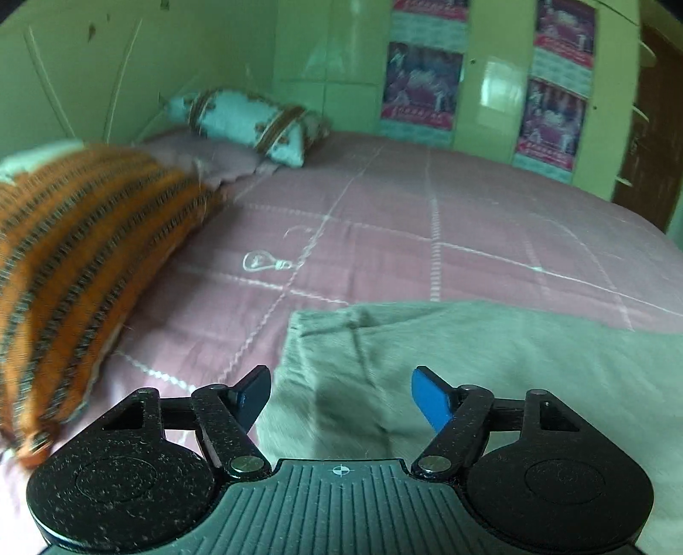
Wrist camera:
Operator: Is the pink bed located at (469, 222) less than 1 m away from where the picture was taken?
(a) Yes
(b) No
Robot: a
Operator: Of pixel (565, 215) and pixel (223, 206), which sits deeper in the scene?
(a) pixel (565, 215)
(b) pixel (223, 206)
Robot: a
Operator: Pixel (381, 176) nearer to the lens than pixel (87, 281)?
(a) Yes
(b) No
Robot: b
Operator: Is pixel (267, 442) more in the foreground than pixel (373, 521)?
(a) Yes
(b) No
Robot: b
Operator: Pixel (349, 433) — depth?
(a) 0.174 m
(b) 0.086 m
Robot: a
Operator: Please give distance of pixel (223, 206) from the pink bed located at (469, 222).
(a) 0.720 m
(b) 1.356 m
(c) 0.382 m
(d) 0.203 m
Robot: c
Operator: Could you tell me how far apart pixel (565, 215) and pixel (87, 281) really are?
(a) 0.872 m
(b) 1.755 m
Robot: a
